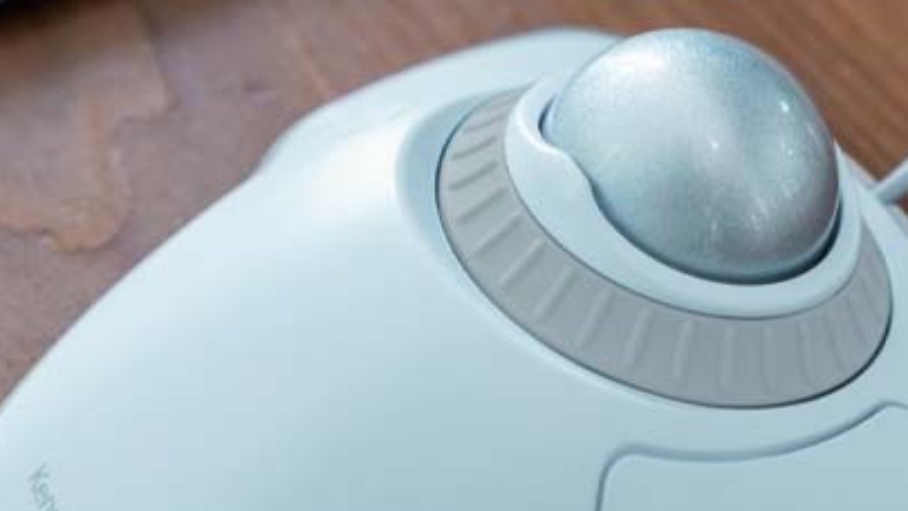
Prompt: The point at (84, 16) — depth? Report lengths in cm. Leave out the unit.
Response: 34.9

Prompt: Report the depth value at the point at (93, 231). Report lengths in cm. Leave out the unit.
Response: 31.7

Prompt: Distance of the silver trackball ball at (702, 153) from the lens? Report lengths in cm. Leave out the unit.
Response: 25.7

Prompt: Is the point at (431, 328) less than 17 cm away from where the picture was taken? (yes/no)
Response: no

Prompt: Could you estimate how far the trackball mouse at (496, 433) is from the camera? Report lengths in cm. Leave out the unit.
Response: 25.3

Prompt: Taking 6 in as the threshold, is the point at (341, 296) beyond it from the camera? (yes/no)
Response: yes

